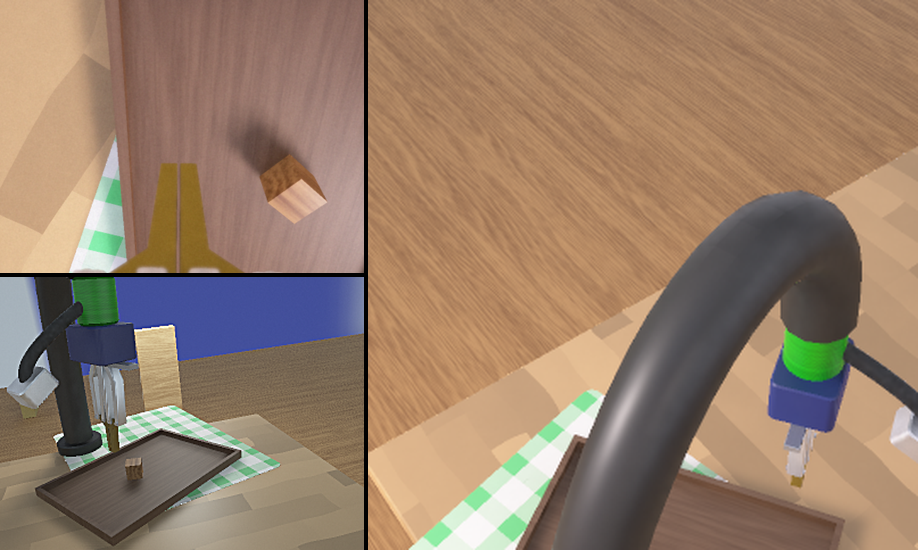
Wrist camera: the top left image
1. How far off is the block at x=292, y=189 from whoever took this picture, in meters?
The block at x=292, y=189 sits about 0.232 m away.
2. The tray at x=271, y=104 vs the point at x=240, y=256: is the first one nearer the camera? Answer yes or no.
yes
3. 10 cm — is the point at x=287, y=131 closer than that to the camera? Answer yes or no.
no
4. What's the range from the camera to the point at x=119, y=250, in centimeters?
Approximately 29.8 cm.
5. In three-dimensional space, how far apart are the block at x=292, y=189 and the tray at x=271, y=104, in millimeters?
approx 52 mm
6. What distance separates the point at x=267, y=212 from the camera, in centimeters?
It's 27.6 cm away.
